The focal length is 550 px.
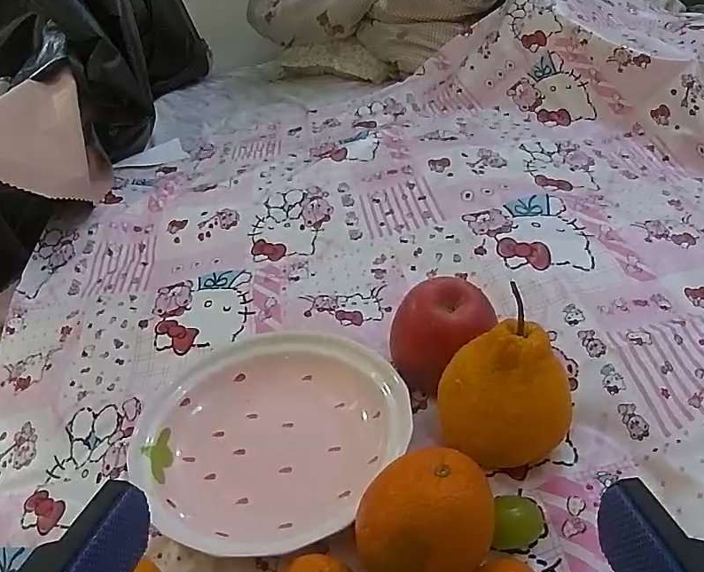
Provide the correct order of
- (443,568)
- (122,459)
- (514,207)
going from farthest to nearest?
(514,207) > (122,459) > (443,568)

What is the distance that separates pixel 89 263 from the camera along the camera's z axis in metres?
0.610

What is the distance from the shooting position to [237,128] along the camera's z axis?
3.330ft

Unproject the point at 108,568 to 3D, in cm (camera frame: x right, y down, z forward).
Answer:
(-4.8, 5.3, 8.8)

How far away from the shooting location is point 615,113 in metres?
0.678

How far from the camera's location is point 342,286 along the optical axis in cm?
51.4

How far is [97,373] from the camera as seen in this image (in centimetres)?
46.1

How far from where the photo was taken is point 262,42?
5.130 ft

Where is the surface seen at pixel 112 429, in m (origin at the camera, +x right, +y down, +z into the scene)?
(-0.198, 0.114, 0.406)

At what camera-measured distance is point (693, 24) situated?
26.67 inches

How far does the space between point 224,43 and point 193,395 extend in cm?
145.0

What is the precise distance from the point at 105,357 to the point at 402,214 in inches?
13.59

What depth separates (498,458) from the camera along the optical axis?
30.5 cm

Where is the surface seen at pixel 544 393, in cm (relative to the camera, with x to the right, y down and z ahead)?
(11.0, 6.0, 29.4)

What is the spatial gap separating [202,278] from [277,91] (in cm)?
78.6

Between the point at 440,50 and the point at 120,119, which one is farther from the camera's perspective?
the point at 440,50

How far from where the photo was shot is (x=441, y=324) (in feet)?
1.212

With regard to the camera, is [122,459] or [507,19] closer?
[122,459]

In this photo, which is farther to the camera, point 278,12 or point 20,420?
point 278,12

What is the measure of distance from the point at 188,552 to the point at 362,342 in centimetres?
21.3

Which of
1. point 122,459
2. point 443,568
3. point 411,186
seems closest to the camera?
point 443,568

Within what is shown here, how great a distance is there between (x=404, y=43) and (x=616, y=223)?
65.8cm

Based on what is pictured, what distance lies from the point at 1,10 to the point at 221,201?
2.841 feet
